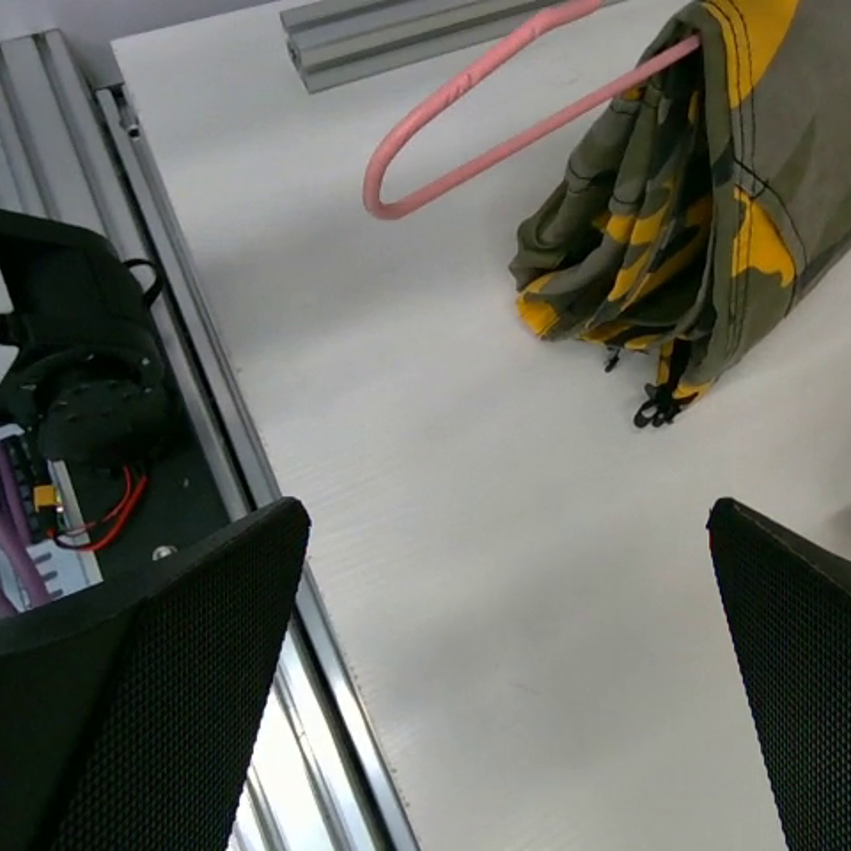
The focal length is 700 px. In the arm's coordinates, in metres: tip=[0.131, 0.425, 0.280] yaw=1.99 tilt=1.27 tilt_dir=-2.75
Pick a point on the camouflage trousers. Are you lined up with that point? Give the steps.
Camouflage trousers: at (773, 197)
Going straight down, the gripper lands at: (472, 633)
Offset right in the picture ≈ 0.125 m
Offset up in the picture ≈ 0.169 m
Picture right, in the arm's axes = (cos(yaw), sin(yaw)) = (cos(1.99), sin(1.99)) = (-0.407, 0.913)
Picture up, in the arm's axes = (-sin(yaw), cos(yaw)) = (-0.913, -0.407)
Move = offset right * picture right + offset up * picture up = 0.125 * (-0.407, 0.913) + 0.169 * (-0.913, -0.407) = (-0.205, 0.045) m
Target = tip + move = (0.131, 0.425) + (-0.205, 0.045) = (-0.074, 0.470) m
Length of the move = sqrt((-0.205)^2 + 0.045^2) = 0.210 m
Lined up (within 0.02 m)? 0.210 >= 0.02, so no
